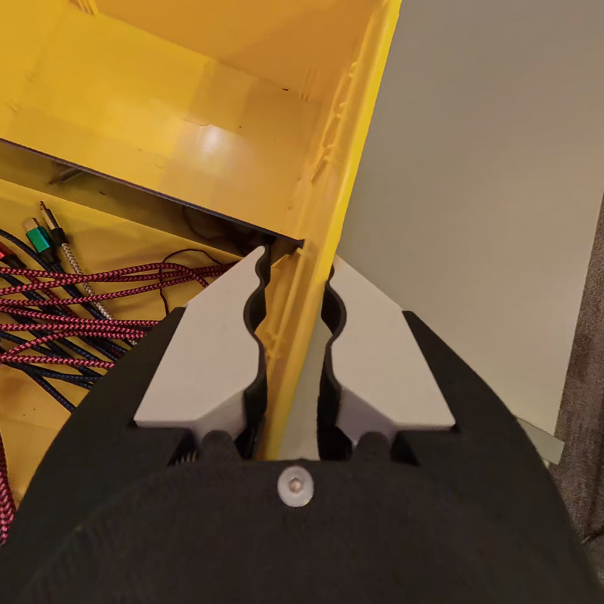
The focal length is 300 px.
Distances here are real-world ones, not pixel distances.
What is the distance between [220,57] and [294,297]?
191 mm

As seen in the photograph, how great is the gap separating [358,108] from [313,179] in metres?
0.04

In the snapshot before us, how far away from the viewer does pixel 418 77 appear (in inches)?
9.22

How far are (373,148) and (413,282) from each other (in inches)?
4.23

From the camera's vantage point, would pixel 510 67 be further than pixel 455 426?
Yes

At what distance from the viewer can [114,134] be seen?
187 millimetres

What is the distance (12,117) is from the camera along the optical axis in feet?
0.57

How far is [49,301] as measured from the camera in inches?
6.42

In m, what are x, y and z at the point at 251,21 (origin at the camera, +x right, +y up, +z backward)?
(-0.030, 0.171, -0.169)

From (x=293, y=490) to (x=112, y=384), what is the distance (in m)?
0.05

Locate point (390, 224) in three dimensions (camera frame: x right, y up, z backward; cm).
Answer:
(6.7, 6.0, -22.5)

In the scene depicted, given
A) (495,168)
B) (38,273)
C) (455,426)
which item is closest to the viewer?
(455,426)

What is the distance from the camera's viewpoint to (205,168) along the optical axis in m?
0.20

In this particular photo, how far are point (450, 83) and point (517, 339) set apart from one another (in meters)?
0.21

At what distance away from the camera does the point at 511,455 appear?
61 mm

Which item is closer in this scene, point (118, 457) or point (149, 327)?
point (118, 457)

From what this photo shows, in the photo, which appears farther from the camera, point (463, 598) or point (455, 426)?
point (455, 426)

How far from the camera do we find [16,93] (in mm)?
172

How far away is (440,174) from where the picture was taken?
0.769ft

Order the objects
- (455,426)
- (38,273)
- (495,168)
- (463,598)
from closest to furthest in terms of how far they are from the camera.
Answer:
(463,598) → (455,426) → (38,273) → (495,168)

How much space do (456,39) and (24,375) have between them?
402 millimetres

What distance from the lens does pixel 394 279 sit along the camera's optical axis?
8.80 inches

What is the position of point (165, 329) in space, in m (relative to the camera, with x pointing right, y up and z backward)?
(-0.039, -0.007, -0.086)
